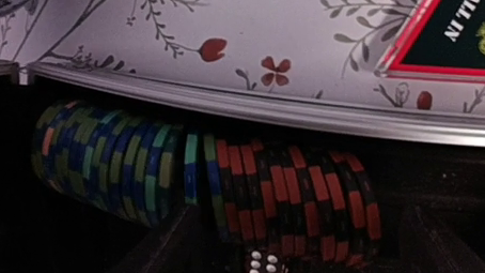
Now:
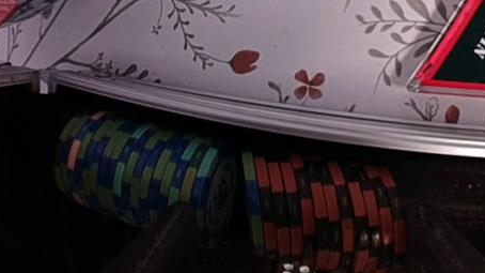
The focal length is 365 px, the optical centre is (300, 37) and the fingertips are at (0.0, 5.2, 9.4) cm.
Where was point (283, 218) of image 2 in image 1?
[244, 200]
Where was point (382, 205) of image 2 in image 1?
[351, 188]
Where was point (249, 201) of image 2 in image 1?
[211, 183]
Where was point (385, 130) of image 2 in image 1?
[354, 116]
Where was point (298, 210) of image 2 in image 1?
[258, 192]
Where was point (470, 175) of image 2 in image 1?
[444, 163]
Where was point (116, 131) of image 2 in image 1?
[87, 117]
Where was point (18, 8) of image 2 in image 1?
out of view
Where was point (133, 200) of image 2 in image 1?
[101, 184]
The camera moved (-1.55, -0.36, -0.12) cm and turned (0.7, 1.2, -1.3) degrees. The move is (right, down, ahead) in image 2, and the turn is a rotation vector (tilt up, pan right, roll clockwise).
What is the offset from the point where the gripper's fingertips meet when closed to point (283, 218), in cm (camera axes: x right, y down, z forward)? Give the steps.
Match in image 1: (244, 200)
Lens distortion: too large to triangulate
Depth by eye: about 9.2 cm
Right of the camera: about -0.5 cm
Down from the camera: about 5.0 cm
From the fingertips = (right, down, depth) - fingertips = (-0.5, 5.0, 9.2) - (0.0, 5.2, 9.4) = (-0.5, -0.2, -0.2) cm
Between the fingers? yes
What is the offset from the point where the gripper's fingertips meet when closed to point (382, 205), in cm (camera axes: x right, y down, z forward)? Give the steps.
Match in image 1: (351, 188)
Lens distortion: too large to triangulate
Depth by eye: about 9.4 cm
Right of the camera: about 2.3 cm
Down from the camera: about 4.7 cm
From the fingertips = (right, down, depth) - fingertips = (2.3, 4.7, 9.4) - (0.0, 5.2, 9.4) = (2.3, -0.5, 0.0) cm
Between the fingers? maybe
